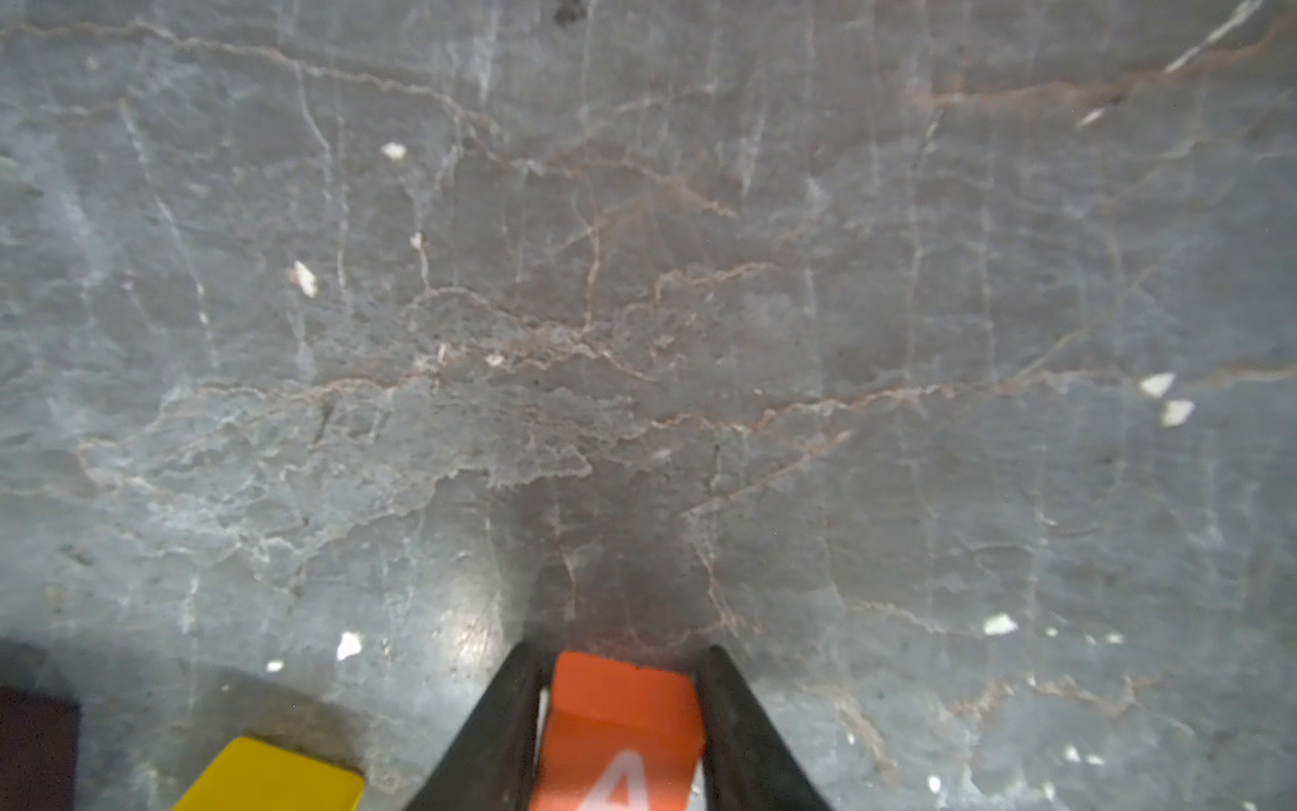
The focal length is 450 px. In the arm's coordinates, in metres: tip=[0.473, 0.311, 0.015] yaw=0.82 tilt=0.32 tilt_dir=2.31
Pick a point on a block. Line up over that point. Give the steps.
Block: pixel (621, 729)
Spot straight below the gripper: (627, 664)
Gap right in the image ≈ -0.001 m
Gap up in the image ≈ -0.001 m
Image right, in the arm's axes = (cos(yaw), sin(yaw)) = (cos(0.82), sin(0.82)) = (0.682, 0.731)
Image up, in the arm's axes = (-sin(yaw), cos(yaw)) = (-0.731, 0.682)
Move = gap right × image right + gap up × image up = -0.001 × (0.682, 0.731) + (-0.001) × (-0.731, 0.682) = (0.000, -0.001) m
Target = tip + move = (0.473, 0.311) + (0.000, -0.001) = (0.473, 0.310) m
Distance to move = √(0.000² + (-0.001)²) = 0.001 m
Lined up already (within 0.02 m)? 0.001 < 0.02, so yes
